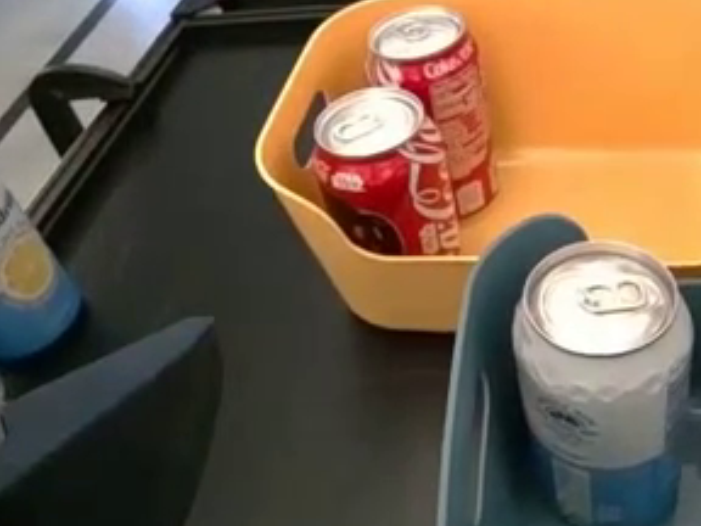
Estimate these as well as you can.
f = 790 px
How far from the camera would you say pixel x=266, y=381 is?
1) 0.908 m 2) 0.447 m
2
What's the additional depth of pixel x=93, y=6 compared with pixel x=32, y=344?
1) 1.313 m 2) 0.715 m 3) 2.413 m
3
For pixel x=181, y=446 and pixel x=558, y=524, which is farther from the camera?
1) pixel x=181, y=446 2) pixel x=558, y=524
2
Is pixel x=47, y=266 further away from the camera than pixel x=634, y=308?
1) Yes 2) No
1
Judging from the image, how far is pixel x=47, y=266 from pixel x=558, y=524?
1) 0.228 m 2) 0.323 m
2
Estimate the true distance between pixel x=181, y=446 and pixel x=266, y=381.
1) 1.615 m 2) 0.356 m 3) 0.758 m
2
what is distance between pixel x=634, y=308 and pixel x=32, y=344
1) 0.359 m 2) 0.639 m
1
